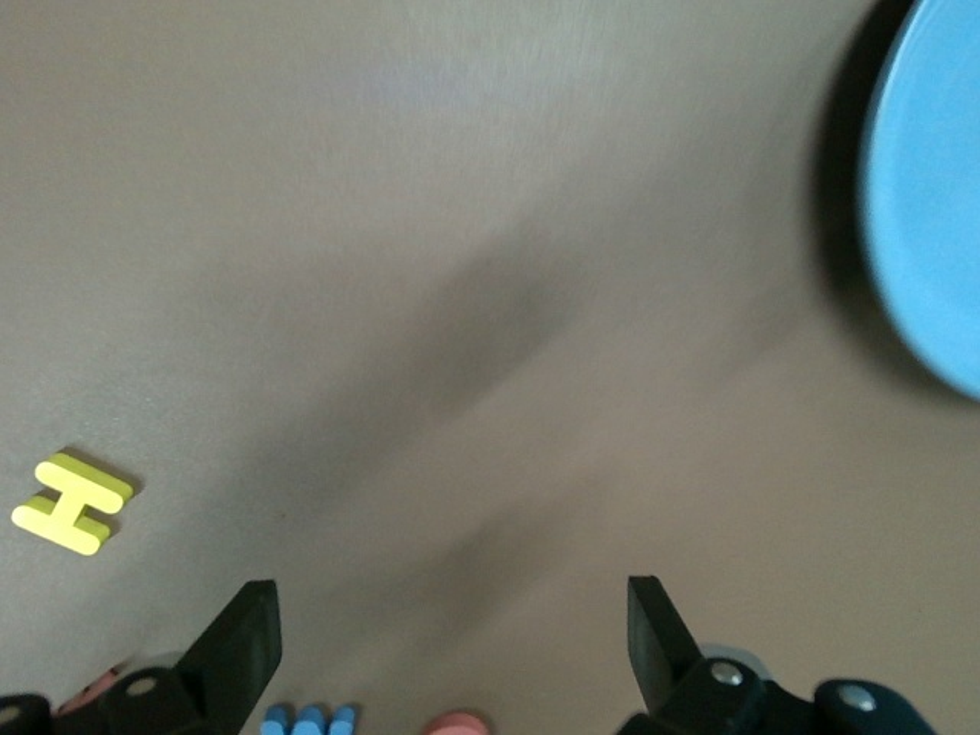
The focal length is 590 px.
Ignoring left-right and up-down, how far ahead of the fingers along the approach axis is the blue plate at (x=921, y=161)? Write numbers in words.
three inches
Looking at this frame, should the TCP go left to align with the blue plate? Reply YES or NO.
NO
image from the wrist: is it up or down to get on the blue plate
up
